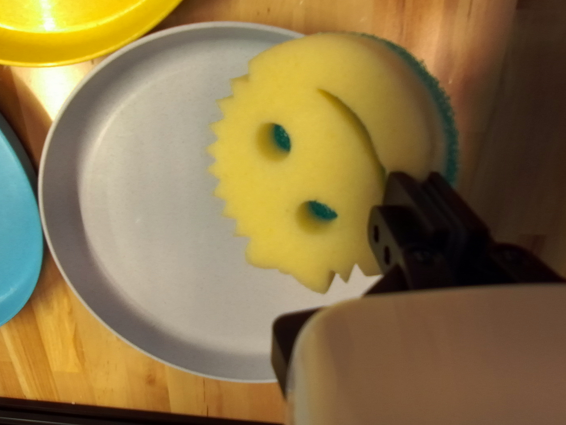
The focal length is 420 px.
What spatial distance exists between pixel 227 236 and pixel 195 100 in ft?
0.31

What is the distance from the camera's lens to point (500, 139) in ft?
0.83

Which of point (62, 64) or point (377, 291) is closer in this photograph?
point (377, 291)

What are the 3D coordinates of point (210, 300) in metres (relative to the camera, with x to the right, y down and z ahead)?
(-0.055, 0.066, 0.310)

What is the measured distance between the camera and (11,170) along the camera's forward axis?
0.871 ft

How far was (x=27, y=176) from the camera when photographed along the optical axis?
247mm

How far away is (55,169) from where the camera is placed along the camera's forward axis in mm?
249

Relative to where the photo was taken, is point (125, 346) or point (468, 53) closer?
point (468, 53)

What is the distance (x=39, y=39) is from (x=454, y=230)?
235 mm

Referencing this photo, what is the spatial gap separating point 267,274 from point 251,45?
15.4 centimetres

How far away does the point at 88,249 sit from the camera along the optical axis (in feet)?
0.95

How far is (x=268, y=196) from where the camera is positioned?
172 millimetres

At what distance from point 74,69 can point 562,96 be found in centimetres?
27.6

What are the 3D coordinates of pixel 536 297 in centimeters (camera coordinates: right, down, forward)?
(4.6, 1.6, 8.2)

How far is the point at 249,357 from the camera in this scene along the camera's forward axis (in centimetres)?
32.7

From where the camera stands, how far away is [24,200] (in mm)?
276

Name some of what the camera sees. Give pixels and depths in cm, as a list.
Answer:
- sponge (299, 177): 16.3 cm

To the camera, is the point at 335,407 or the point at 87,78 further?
the point at 87,78
